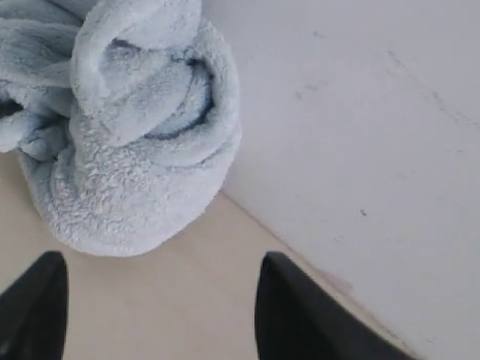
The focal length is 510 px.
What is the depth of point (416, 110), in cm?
23.8
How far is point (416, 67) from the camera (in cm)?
22.8
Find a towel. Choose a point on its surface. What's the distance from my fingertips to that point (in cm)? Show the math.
Where the fingertips would meet: at (166, 288), depth: about 12.0 cm
Towel: at (91, 67), depth: about 20.2 cm
Forward = object depth - fingertip depth = 20.2 - 12.0 = 8.2 cm
Right of the fingertips: about -3.0 cm
Down from the fingertips: about -6.6 cm
Straight-line distance = sqrt(forward^2 + right^2 + down^2) = sqrt(8.2^2 + (-3.0)^2 + (-6.6)^2) = 10.9 cm
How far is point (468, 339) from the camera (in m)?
0.28
